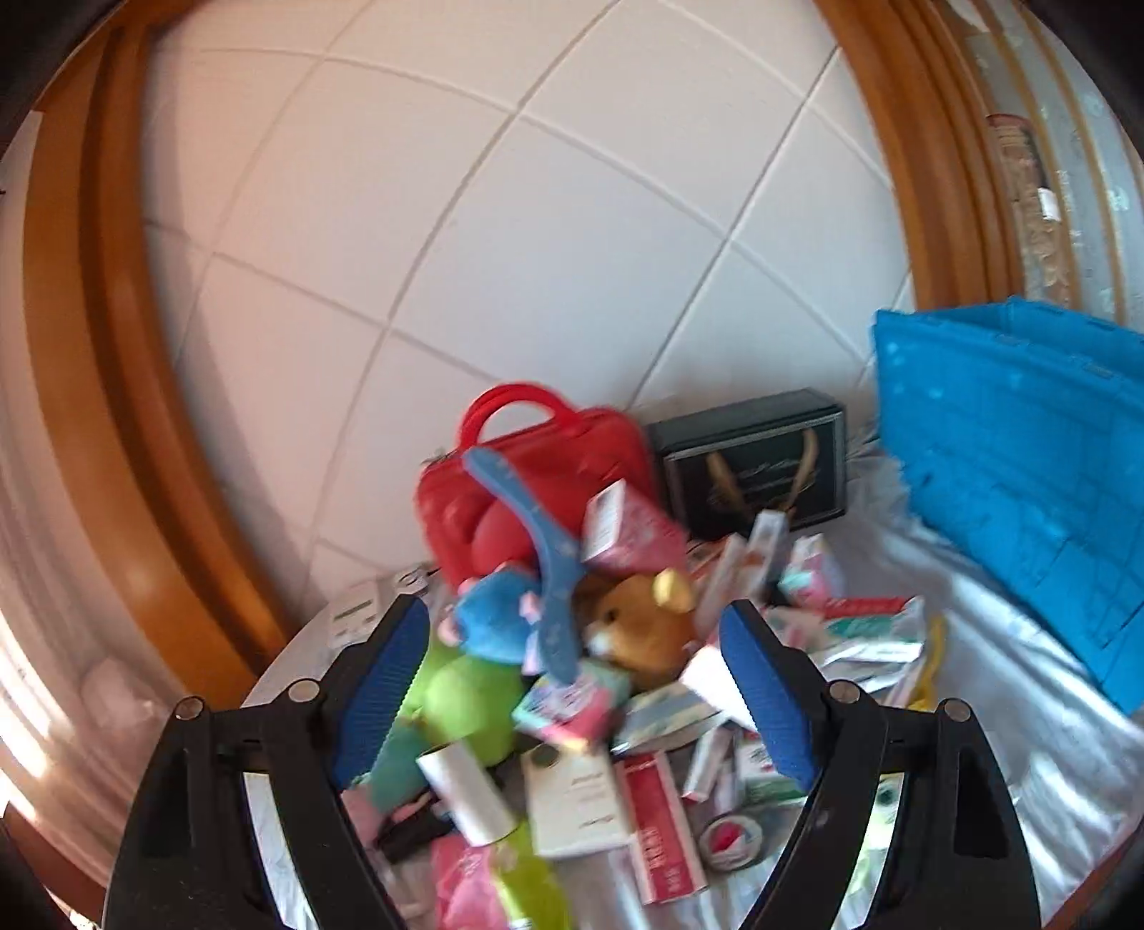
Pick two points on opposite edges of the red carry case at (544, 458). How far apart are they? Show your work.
Real span ~ 27.1 cm
Edges: (422, 526), (625, 415)
Apparent span = sqrt((625 - 422)**2 + (526 - 415)**2) = 231 px
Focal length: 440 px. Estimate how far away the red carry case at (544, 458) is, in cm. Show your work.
Distance = focal length * real span / apparent span = 440 * 27.1 / 231 = 51.6 cm
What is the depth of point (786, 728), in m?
0.070
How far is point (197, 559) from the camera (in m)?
0.592
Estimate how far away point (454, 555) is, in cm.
50.2
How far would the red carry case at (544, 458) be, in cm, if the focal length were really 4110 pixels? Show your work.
Distance = focal length * real span / apparent span = 4110 * 27.1 / 231 = 482.2 cm
